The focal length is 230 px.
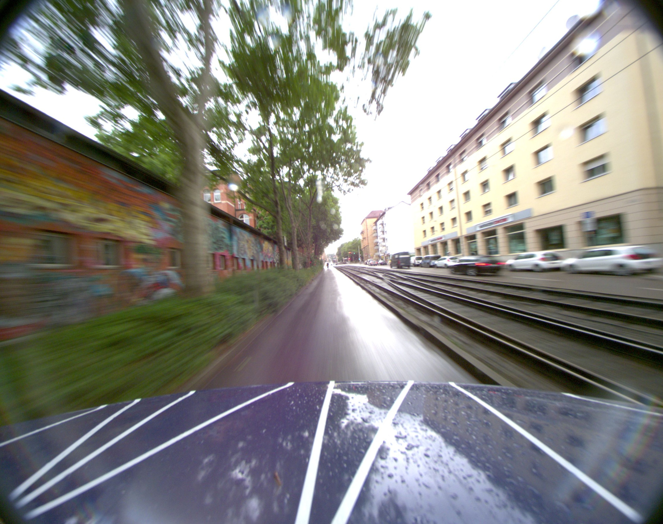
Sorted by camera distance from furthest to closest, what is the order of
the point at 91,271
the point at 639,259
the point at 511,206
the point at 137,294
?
the point at 511,206 > the point at 639,259 > the point at 137,294 > the point at 91,271

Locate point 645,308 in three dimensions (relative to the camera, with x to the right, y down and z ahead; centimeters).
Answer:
(744, 105, 554)

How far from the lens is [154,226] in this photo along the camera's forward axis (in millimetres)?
8900

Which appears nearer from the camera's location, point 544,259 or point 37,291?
point 37,291

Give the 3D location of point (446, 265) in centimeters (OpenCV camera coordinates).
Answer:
(1423, 11, 2901)

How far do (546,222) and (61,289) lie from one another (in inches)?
1170

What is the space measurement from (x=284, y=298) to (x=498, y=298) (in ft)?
24.7

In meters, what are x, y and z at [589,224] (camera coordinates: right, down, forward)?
(16.73, -2.59, 15.17)

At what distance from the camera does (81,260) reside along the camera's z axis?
6201mm

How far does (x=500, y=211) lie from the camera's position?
25.9 metres

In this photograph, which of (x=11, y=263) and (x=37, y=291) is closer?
(x=11, y=263)

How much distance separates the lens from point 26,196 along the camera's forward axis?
16.9 feet

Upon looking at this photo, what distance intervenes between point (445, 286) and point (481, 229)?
22.1m

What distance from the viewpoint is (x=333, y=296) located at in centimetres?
1124

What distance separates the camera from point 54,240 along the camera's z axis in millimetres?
5830

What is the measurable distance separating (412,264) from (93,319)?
3394 cm

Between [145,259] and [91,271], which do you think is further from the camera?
[145,259]

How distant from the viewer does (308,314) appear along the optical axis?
781cm

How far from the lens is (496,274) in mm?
15397

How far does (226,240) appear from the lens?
14941 millimetres

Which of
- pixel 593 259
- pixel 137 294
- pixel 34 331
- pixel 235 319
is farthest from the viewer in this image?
pixel 593 259

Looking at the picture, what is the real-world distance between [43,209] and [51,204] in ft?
0.76

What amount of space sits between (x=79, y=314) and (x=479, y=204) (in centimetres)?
3537
